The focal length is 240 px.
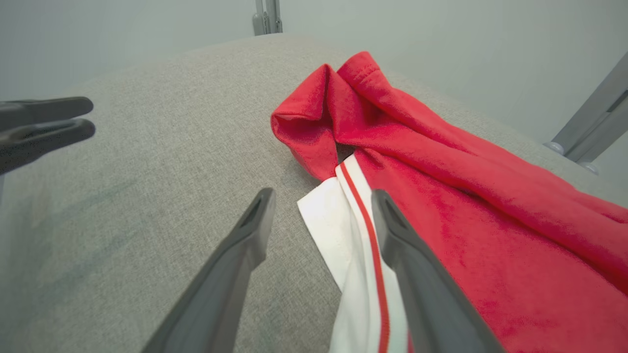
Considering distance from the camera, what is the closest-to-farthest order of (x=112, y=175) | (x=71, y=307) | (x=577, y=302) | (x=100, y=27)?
1. (x=577, y=302)
2. (x=71, y=307)
3. (x=112, y=175)
4. (x=100, y=27)

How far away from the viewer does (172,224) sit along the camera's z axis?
171 millimetres

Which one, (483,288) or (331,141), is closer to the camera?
(483,288)

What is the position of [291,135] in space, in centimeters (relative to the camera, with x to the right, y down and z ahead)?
(-1.5, -2.6, 16.7)

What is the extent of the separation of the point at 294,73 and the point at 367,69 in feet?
0.567

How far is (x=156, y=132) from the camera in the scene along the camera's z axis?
0.778ft

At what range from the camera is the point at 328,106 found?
176mm

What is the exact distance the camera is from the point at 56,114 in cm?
14.3

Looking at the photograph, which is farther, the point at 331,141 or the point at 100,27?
the point at 100,27

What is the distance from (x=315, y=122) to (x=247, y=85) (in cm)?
16.0

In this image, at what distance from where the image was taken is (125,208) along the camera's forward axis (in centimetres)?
18.2

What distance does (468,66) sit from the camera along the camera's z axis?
1.673ft

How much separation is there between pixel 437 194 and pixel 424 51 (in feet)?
1.799

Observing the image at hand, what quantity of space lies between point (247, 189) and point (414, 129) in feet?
0.434

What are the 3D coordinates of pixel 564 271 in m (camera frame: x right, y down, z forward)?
(0.138, 0.054, 0.126)

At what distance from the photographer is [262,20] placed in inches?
36.92

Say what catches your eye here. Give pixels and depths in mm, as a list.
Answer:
- garment [441, 195]: 151 mm

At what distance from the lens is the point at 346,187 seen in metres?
0.166
